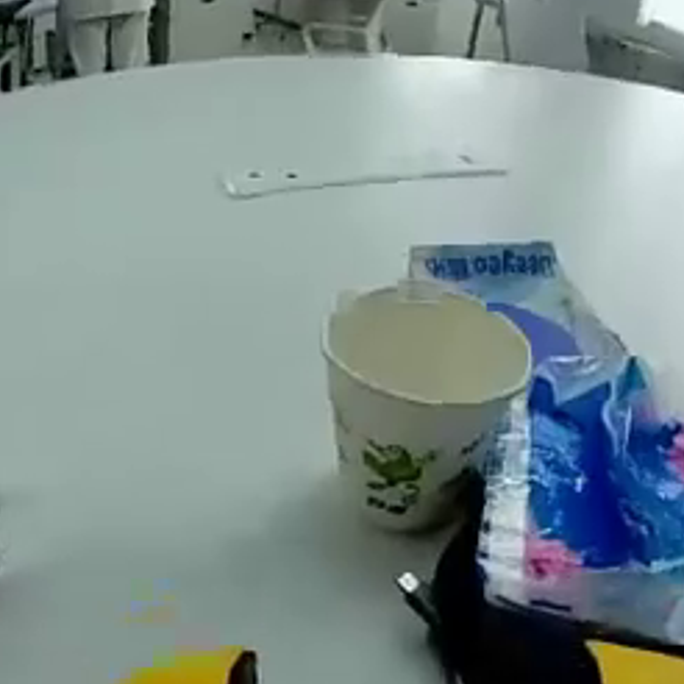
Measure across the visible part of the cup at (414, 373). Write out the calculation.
Physical size ≈ 8.6 cm
Edges: (350, 488), (460, 295)
Apparent size = √((460 - 350)² + (488 - 295)²) = 222 px
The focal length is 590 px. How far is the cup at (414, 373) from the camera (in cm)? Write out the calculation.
Distance = focal length × physical size / apparent size = 590 × 8.6 / 222 = 22.9 cm
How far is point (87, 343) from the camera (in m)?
0.295
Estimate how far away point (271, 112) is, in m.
0.625
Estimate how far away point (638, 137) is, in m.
0.813
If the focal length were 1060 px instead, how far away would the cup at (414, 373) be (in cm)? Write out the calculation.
Distance = focal length × physical size / apparent size = 1060 × 8.6 / 222 = 41.1 cm
